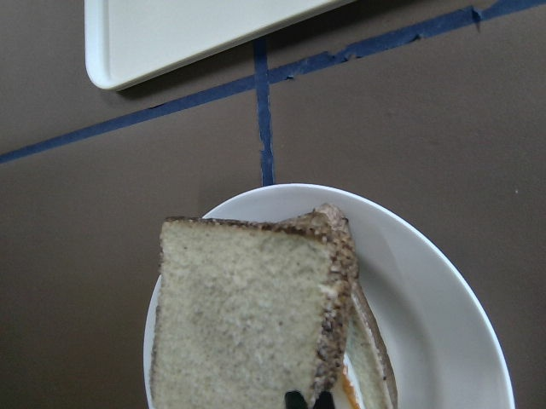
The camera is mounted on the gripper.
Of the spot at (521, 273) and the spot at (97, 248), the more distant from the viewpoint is the spot at (97, 248).
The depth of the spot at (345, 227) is 19 cm.
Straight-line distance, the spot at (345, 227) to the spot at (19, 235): 35 cm.
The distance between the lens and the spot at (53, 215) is 37 cm.
